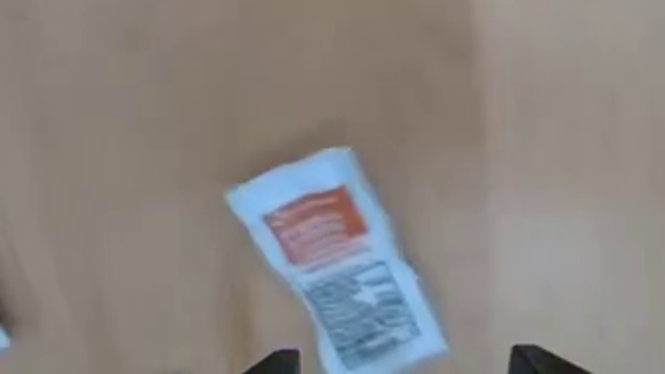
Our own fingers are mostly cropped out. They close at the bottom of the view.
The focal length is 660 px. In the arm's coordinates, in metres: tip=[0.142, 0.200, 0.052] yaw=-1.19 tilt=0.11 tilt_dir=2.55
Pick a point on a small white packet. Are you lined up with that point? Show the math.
Small white packet: at (306, 206)
Going straight down, the gripper lands at: (402, 244)
Gap right in the picture ≈ -0.023 m
Gap up in the picture ≈ 0.009 m
Picture right, in the arm's axes = (cos(yaw), sin(yaw)) = (cos(-1.19), sin(-1.19)) = (0.372, -0.928)
Picture up, in the arm's axes = (-sin(yaw), cos(yaw)) = (0.928, 0.372)
Move = gap right × picture right + gap up × picture up = -0.023 × (0.372, -0.928) + 0.009 × (0.928, 0.372) = (0.000, 0.025) m
Goal = tip + move = (0.142, 0.200) + (0.000, 0.025) = (0.142, 0.225) m
Length of the move = √(0.000² + 0.025²) = 0.025 m
Lined up (within 0.02 m)? 0.025 ≥ 0.02, so no
